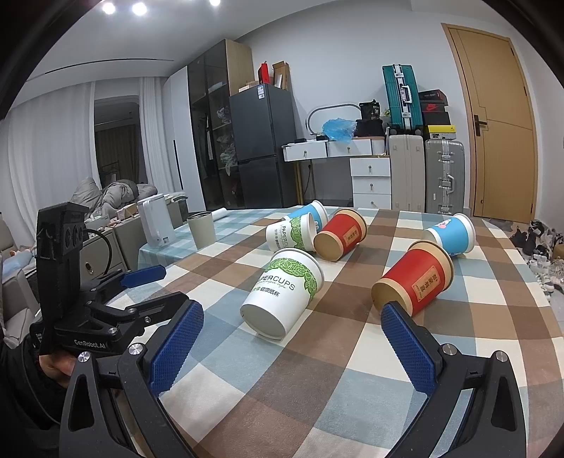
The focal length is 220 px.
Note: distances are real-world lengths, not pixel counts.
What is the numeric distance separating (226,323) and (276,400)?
0.379ft

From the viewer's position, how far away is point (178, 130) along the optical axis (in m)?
2.36

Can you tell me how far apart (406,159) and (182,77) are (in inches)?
116.42

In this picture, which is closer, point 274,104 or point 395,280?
point 395,280

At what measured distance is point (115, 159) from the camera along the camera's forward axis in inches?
109.36

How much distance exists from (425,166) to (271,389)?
1785 millimetres

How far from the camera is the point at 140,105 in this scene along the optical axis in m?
2.09

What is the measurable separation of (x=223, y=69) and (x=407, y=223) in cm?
260.1

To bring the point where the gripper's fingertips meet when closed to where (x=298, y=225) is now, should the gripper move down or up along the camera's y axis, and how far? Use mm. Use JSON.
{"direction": "up", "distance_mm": 67}

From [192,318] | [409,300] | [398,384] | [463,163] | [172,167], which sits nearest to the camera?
[192,318]

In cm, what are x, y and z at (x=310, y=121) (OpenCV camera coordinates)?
(20.7, -130.0, 202.7)

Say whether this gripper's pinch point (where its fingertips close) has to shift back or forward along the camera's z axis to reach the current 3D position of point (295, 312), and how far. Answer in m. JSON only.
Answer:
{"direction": "forward", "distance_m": 0.068}

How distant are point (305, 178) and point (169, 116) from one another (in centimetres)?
223.7

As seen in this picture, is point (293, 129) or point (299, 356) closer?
point (299, 356)

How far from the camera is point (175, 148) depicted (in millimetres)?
2486

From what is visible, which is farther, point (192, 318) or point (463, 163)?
point (463, 163)

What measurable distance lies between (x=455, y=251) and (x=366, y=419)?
0.29m

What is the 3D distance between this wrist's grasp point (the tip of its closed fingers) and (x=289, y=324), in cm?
7.1

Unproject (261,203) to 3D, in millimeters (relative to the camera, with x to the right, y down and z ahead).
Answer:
(-309, -421, 2225)

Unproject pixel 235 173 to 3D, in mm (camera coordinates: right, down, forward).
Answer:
(-644, -809, 2341)

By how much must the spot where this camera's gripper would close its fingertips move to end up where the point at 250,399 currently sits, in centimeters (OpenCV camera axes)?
(-3.4, 8.8, 0.8)

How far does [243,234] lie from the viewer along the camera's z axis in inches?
20.58

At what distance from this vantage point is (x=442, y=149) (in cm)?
122.6

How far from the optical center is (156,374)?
2.17 inches

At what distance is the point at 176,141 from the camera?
2431 mm

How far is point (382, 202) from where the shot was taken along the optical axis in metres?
1.68

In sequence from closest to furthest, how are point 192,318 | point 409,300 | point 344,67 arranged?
point 192,318 < point 409,300 < point 344,67
